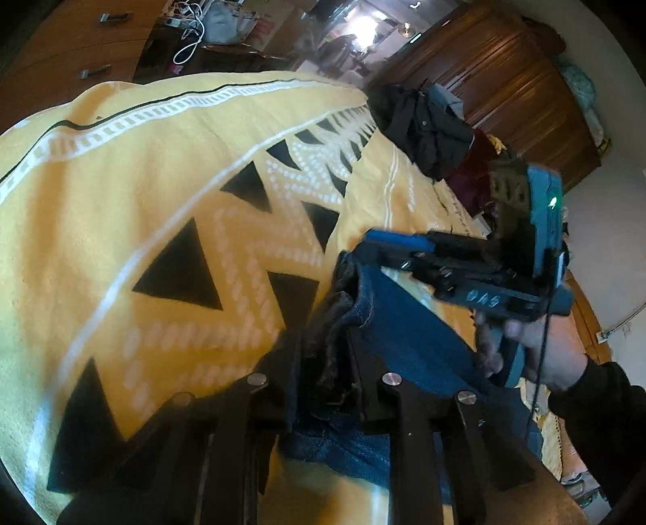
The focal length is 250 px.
which of point (222, 235) and point (502, 355) does the camera see from farther away

point (502, 355)

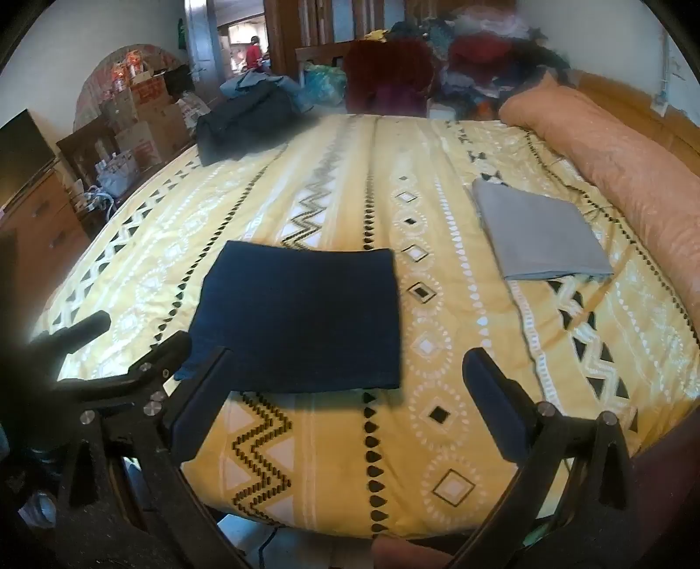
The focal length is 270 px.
which of point (437, 125) and point (328, 83) does the camera see from farther away

point (328, 83)

